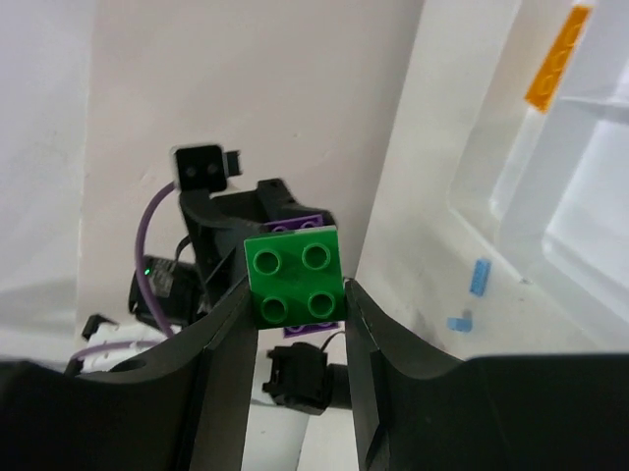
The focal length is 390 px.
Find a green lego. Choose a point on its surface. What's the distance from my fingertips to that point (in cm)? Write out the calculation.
Where the fingertips would meet: at (302, 288), depth ≈ 14.9 cm
Green lego: at (293, 265), depth ≈ 13.0 cm
Ahead = object depth − fingertip depth = 13.0 − 14.9 = -1.9 cm
Right of the fingertips ≈ -0.2 cm
Down from the fingertips ≈ -1.0 cm
Straight-line distance = √(ahead² + right² + down²) = √((-1.9)² + (-0.2)² + (-1.0)²) = 2.2 cm
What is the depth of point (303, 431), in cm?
104.5
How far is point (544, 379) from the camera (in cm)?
3.3
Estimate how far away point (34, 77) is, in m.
0.700
